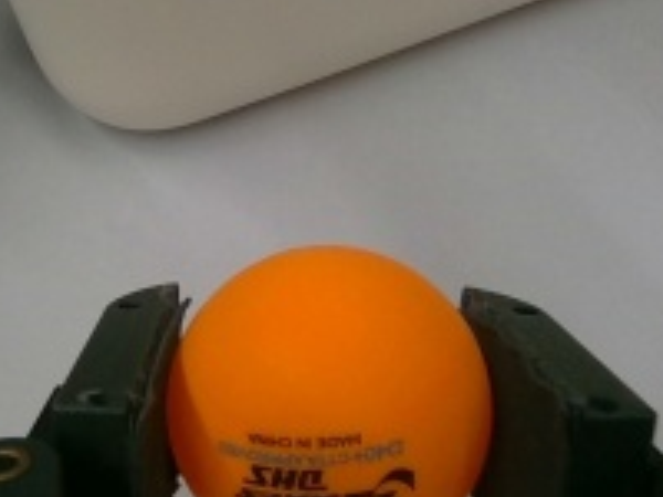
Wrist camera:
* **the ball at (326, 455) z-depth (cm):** 6.0
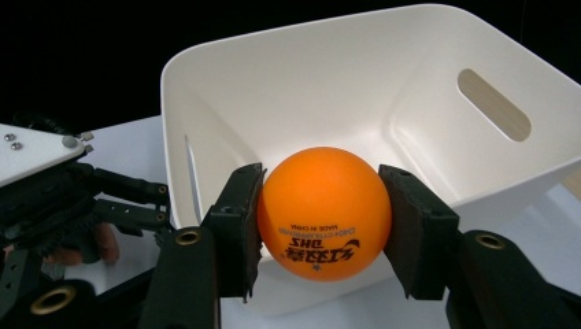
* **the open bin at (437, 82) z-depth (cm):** 29.8
